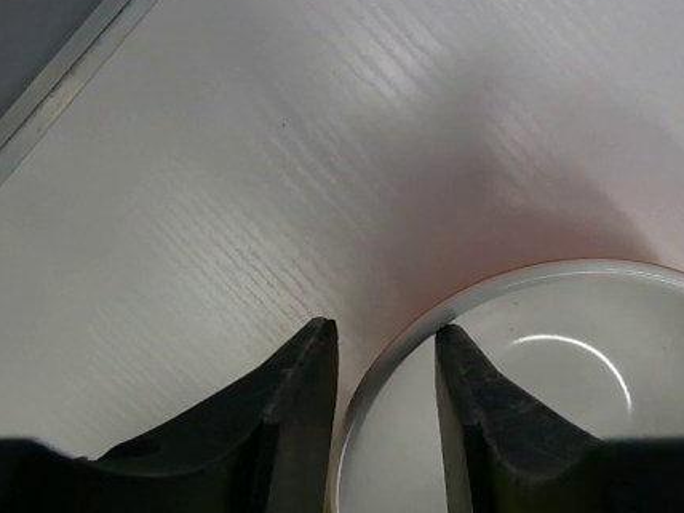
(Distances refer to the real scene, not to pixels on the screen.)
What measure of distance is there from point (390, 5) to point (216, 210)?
0.254 ft

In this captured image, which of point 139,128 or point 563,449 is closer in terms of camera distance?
point 563,449

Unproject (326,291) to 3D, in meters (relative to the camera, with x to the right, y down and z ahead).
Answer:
(-0.004, 0.011, 0.192)

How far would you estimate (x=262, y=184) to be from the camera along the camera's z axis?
0.188 metres

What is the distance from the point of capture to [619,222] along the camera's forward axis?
0.571 feet

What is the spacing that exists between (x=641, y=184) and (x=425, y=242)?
64 mm

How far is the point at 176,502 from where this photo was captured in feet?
0.212

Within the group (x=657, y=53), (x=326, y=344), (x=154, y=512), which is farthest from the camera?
(x=657, y=53)

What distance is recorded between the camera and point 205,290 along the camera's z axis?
0.198 metres

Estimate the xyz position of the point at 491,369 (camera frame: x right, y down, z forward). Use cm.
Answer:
(2.7, 2.0, 10.9)

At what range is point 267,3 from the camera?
0.177 meters

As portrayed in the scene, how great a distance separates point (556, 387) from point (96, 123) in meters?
0.157

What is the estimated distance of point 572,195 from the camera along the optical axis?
6.87 inches

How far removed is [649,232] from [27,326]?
194mm

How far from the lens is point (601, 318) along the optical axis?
0.173 meters

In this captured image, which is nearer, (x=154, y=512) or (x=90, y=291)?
(x=154, y=512)

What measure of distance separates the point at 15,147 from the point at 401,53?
4.75 inches

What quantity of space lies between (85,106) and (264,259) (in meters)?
0.068

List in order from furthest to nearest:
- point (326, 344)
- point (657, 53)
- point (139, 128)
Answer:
point (139, 128), point (657, 53), point (326, 344)

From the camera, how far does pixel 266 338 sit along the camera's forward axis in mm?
198

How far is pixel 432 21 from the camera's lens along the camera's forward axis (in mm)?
171

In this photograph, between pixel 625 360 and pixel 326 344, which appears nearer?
pixel 326 344

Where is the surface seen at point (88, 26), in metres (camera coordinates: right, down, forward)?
(-0.073, -0.066, 0.189)
